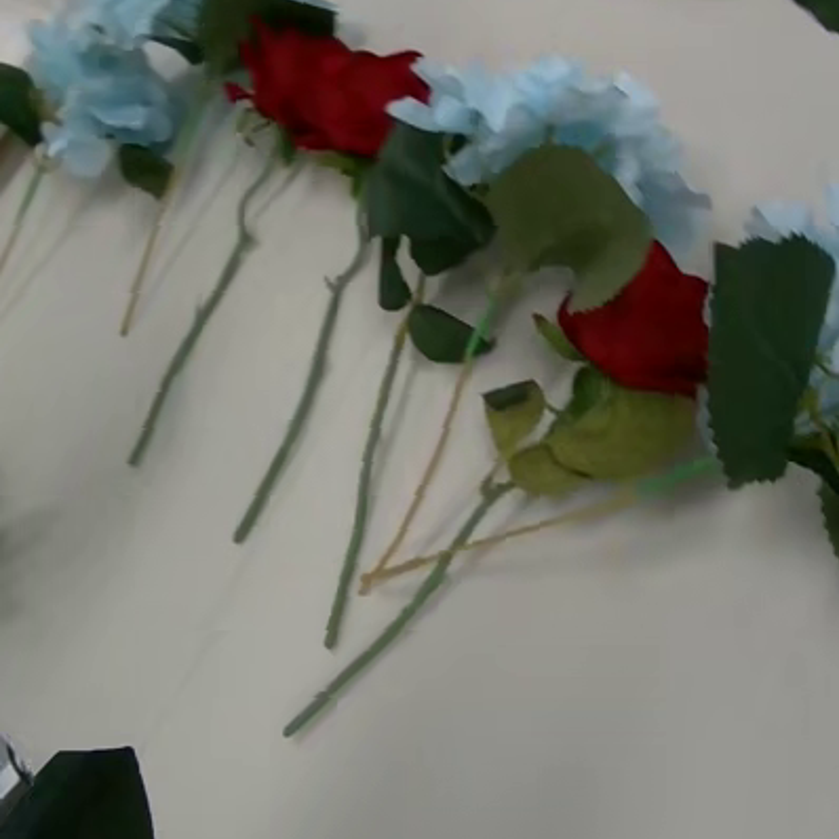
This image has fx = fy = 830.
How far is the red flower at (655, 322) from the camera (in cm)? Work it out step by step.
Physical size ≈ 6.2 cm
Endpoints: (604, 374), (700, 278)
Size in the image = √((700 - 604)² + (374 - 278)²) = 136 px
Distance from the camera = focal length × physical size / size in the image = 830 × 6.2 / 136 = 37.8 cm
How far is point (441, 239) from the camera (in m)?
0.422
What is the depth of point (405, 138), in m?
0.431
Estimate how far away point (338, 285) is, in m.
0.516
